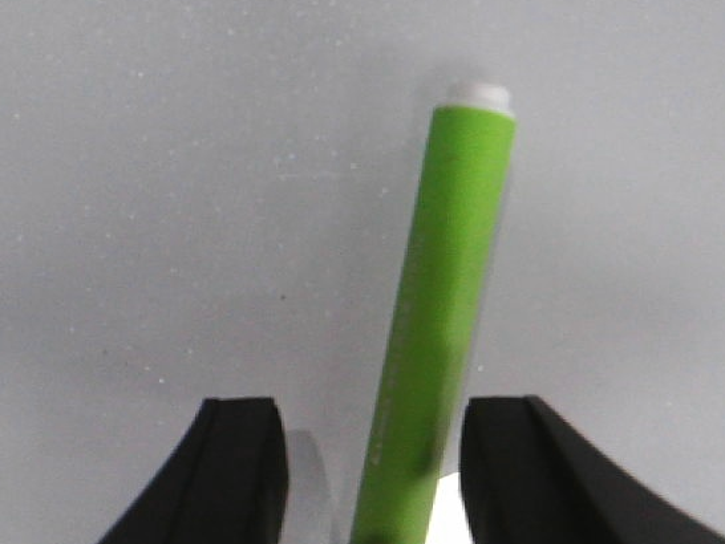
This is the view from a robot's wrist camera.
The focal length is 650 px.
(1) How far from the camera would you say the surface at [286, 374] is in m? Tell me briefly.
Solution: Roughly 0.133 meters.
(2) How far from the camera would you say the surface at [657, 90] is in m? Tell me briefly.
Solution: Roughly 0.128 meters.
(3) How far from the camera would you say the surface at [157, 227] is in m? Tell me briefly.
Solution: Roughly 0.130 meters.
(4) How far from the camera would you say the surface at [174, 178] is in m? Tell me briefly.
Solution: Roughly 0.130 meters.
